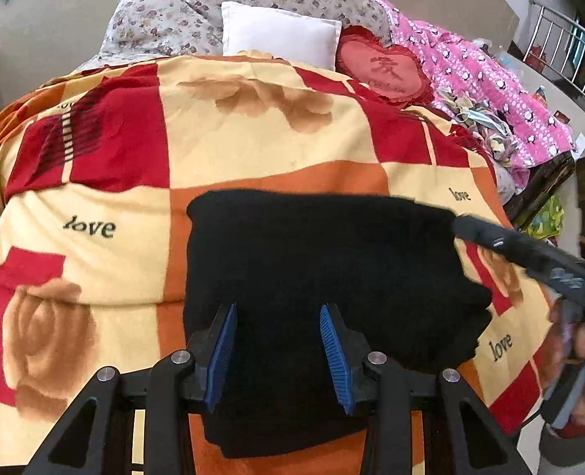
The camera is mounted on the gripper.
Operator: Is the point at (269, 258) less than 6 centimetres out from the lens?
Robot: No
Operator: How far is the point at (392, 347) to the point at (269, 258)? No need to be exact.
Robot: Roughly 0.09 metres.
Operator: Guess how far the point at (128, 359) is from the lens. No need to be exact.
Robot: Close to 0.12 metres.
